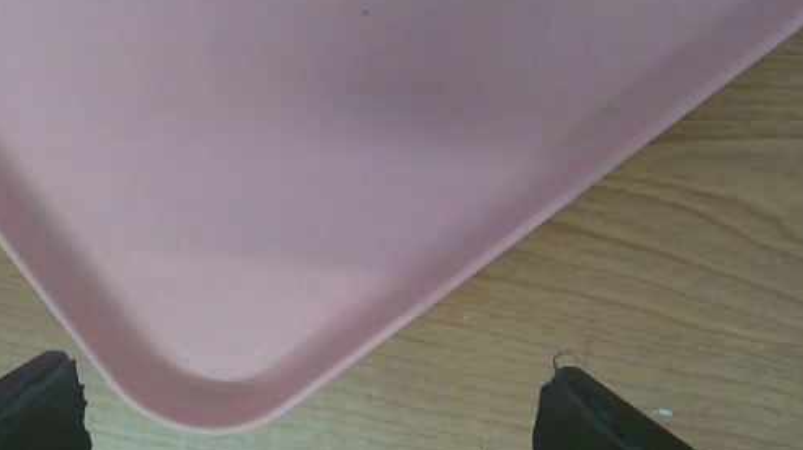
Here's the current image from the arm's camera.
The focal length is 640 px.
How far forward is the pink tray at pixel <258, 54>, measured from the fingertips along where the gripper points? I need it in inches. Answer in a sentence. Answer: The pink tray at pixel <258, 54> lies ahead of the gripper tips, along the gripper axis, by 4 inches.
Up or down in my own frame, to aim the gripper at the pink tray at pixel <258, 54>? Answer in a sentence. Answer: In the gripper frame, pointing straight at the pink tray at pixel <258, 54> requires the gripper to move up.
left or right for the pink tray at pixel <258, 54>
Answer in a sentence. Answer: To line up with the pink tray at pixel <258, 54>, the gripper must shift left.
